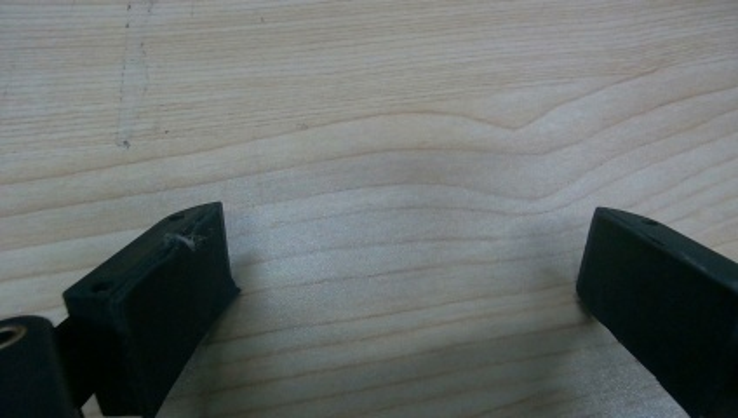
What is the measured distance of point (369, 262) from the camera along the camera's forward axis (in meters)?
0.102

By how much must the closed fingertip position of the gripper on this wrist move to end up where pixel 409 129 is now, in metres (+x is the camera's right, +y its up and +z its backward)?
(0.003, 0.033, -0.007)

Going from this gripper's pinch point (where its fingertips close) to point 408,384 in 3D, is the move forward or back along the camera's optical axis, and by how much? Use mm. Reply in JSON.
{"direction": "back", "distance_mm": 24}

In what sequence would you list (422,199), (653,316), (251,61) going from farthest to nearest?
(251,61) → (422,199) → (653,316)

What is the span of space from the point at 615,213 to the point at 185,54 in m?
0.141

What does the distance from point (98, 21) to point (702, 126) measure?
21.5 centimetres

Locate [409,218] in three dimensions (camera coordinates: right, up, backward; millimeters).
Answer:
(12, -3, -108)

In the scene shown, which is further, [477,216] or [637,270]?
[477,216]

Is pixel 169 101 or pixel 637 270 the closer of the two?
pixel 637 270

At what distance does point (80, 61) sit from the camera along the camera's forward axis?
0.133 meters

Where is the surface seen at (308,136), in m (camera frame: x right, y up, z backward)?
(-0.019, 0.023, -0.119)

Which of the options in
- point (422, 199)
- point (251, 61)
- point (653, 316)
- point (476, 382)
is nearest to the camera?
point (653, 316)

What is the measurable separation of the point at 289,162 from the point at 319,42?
2.02 inches

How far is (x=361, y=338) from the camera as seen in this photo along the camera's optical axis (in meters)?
0.094

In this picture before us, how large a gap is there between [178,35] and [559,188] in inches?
5.59

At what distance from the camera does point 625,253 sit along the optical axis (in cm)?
7.1

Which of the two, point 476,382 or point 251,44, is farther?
point 251,44

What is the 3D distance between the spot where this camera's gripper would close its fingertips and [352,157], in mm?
28

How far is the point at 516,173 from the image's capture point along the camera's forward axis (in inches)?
4.47

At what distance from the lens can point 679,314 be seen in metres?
0.062

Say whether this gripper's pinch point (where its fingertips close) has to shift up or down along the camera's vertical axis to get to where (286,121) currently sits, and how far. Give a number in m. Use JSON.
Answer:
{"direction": "up", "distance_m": 0.036}

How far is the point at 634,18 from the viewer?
0.464 ft

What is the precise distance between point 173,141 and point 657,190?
148mm

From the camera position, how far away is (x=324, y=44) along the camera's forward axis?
13.6 centimetres

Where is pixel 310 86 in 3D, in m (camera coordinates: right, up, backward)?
(-0.020, 0.042, -0.128)

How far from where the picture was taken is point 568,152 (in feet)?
0.382
